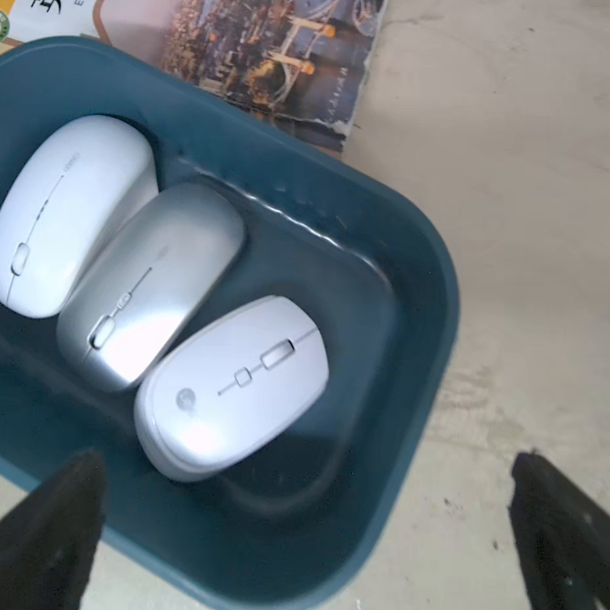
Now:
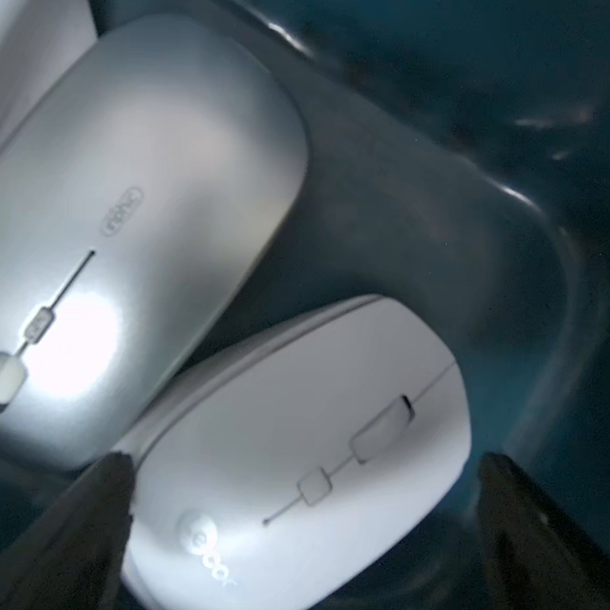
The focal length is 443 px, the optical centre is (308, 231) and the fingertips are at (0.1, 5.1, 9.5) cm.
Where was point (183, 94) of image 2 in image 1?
[191, 212]
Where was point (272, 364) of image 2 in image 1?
[223, 326]
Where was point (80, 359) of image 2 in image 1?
[138, 319]
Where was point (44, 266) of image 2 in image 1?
[128, 282]
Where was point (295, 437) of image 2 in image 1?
[232, 355]
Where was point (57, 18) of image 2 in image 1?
[144, 186]
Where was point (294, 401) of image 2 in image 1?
[233, 341]
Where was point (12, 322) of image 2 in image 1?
[113, 301]
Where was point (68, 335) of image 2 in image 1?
[134, 307]
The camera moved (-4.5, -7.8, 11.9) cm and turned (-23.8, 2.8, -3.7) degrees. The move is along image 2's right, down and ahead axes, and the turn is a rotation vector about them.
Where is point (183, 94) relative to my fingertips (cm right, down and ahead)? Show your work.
In image 1: (191, 212)
Lens distortion: small, but non-square pixels can throw off triangulation
Estimated depth ≈ 9.3 cm
Right of the camera ≈ -2.6 cm
Down from the camera ≈ -2.7 cm
From the fingertips = (right, down, depth) - fingertips = (-2.6, -2.7, 9.3) - (0.1, 5.1, 9.5) = (-2.7, -7.8, -0.2) cm
Would closing now pinch that exact spot? no
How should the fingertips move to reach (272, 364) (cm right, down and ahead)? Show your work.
In image 1: (223, 326)
Lens distortion: small
With the camera's turn undone = (223, 326) rotated by (23.8, -2.8, 3.7) degrees = (200, 133)
Shift in y = 133 - 364 = -231 px
Pixels from centre = 133 - 231 = -98 px
Depth = (focal length * move down - pixels from centre * move ahead) / shift = (443 * (-7.8) - (-98) * 11.9) / (-231) = (-3455.4 - (-1166.2)) / (-231) = -2289.2 / (-231) = 9.9 cm
Right of the camera ≈ -0.8 cm
Down from the camera ≈ 2.8 cm
From the fingertips = (right, down, depth) - fingertips = (-0.8, 2.8, 9.9) - (0.1, 5.1, 9.5) = (-0.9, -2.3, 0.4) cm
Would closing now pinch that exact spot? no
